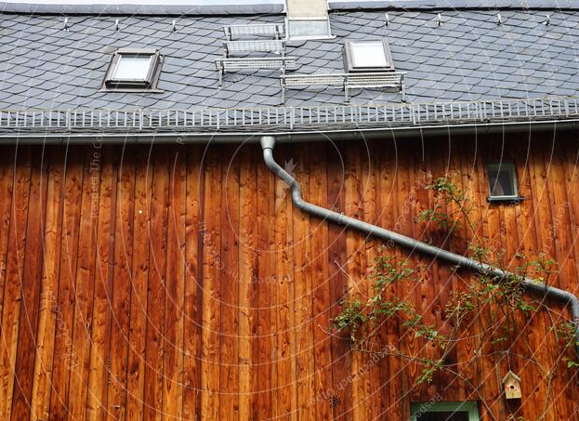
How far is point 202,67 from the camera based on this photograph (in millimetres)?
8829

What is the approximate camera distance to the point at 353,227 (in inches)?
299

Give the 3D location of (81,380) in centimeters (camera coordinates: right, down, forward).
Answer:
(-217, 177, 721)

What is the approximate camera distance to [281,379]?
7.24 meters

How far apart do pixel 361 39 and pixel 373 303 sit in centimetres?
398

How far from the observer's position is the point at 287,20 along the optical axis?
32.3 ft

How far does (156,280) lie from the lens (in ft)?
24.5

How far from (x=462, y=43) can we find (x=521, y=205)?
2.77 meters

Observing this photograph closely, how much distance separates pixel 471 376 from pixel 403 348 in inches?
29.5

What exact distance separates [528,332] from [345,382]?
2026 mm

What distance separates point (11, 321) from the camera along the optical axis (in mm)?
7325

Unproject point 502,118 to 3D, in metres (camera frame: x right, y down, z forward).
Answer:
(2.28, -0.99, 7.46)

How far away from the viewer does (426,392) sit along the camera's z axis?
7.24m

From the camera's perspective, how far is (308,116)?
7.48 meters

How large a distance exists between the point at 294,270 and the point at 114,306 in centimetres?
195

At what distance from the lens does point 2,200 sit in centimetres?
763

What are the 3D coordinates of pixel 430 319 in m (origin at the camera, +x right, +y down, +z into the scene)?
(1.51, 1.16, 7.43)

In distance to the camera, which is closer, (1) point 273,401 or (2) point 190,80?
(1) point 273,401

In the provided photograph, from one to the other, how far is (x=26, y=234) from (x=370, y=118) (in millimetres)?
3943
